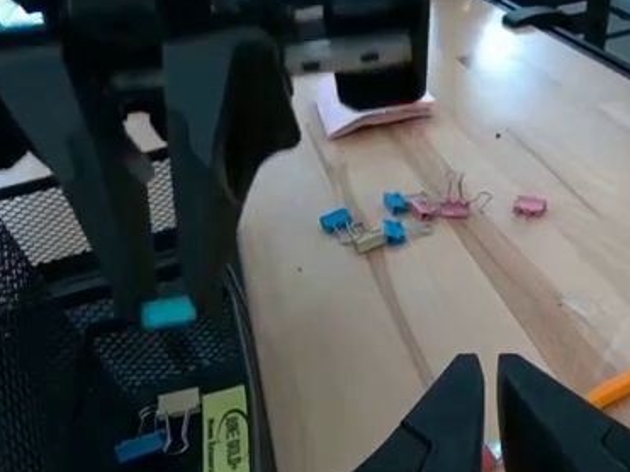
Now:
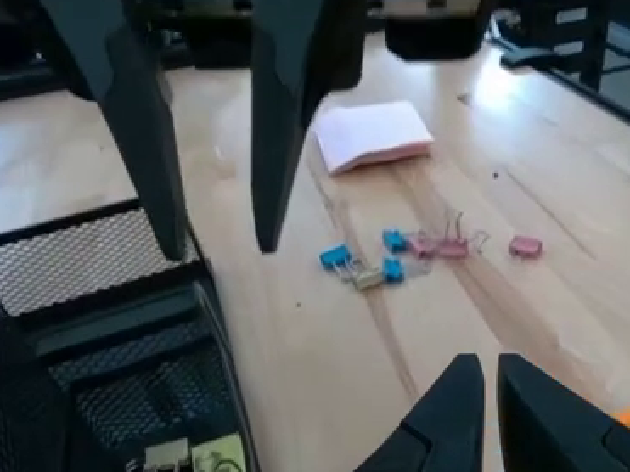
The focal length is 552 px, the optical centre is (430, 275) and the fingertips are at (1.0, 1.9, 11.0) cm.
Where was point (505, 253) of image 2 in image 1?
[509, 213]
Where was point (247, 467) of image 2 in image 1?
[252, 419]
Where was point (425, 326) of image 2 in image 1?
[427, 287]
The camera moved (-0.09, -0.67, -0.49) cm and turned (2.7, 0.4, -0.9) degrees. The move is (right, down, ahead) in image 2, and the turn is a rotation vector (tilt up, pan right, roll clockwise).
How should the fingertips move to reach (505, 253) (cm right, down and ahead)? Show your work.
Same point in image 1: (509, 213)
Lens distortion: small
Without the rotation = (509, 213) rotated by (-2.7, -0.4, 0.9) degrees = (506, 240)
Shift in y = 240 - 253 = -13 px
Pixels from centre = 240 - 275 = -35 px
Depth = (focal length × move down - pixels from centre × move ahead) / shift = (552 × (-0.67) - (-35) × (-0.49)) / (-13) = (-369.84 - 17.15) / (-13) = -386.99 / (-13) = 29.8 cm
Right of the camera = (x - centre x) × depth / focal length = (505 - 430) × 29.8 / 552 = 4.0 cm
Down from the camera = (y - centre y) × depth / focal length = (253 - 275) × 29.8 / 552 = -1.2 cm
From the fingertips = (right, down, depth) - fingertips = (4.0, -1.2, 29.8) - (1.0, 1.9, 11.0) = (3.0, -3.1, 18.8) cm
Between the fingers? no
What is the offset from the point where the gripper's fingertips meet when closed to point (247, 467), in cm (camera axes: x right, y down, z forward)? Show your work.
Same point in image 1: (252, 419)
Lens distortion: small, but the parallax is too slight for a reliable depth
Depth by eye ≈ 19.8 cm
Right of the camera = (x - centre x) × depth / focal length = (247 - 430) × 19.8 / 552 = -6.6 cm
Down from the camera = (y - centre y) × depth / focal length = (467 - 275) × 19.8 / 552 = 6.9 cm
From the fingertips = (right, down, depth) - fingertips = (-6.6, 6.9, 19.8) - (1.0, 1.9, 11.0) = (-7.6, 5.0, 8.8) cm
Between the fingers? no
